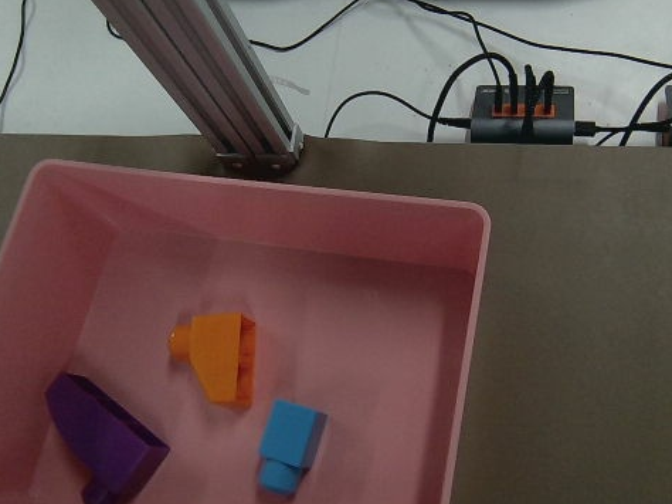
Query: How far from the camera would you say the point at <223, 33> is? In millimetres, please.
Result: 395 mm.
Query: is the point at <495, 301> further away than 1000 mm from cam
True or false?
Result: False.
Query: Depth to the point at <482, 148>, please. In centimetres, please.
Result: 51.1 cm.
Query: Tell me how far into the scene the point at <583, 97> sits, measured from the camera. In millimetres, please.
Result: 620 mm.
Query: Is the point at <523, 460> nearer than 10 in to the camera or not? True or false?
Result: False.
